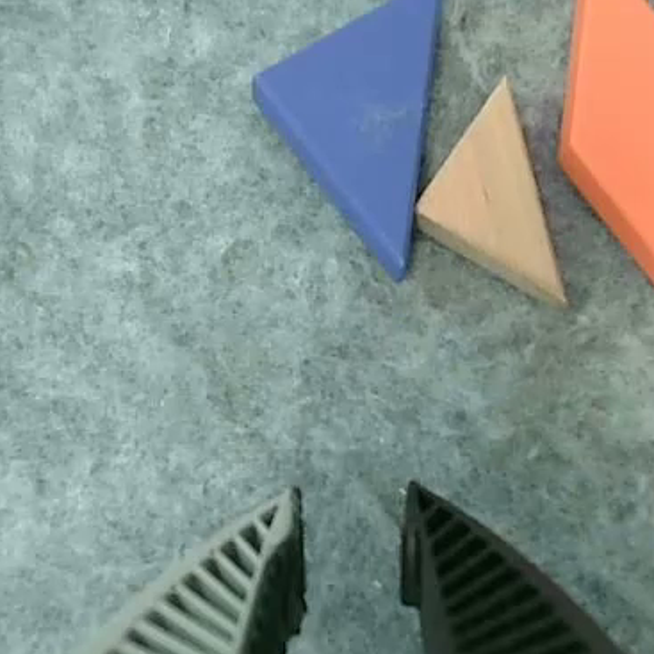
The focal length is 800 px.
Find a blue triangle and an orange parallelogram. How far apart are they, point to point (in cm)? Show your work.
Blue triangle: pixel (366, 111), depth ≈ 15.8 cm
Orange parallelogram: pixel (629, 118), depth ≈ 15.6 cm
Offset across the image ≈ 5.1 cm
Depth offset = 15.8 − 15.6 = 0.2 cm
Total distance = √(offset across the image² + depth offset²) = √(5.1² + 0.2²) = 5.1 cm
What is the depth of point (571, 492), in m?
0.152
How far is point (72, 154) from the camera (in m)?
0.164
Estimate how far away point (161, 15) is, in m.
0.172
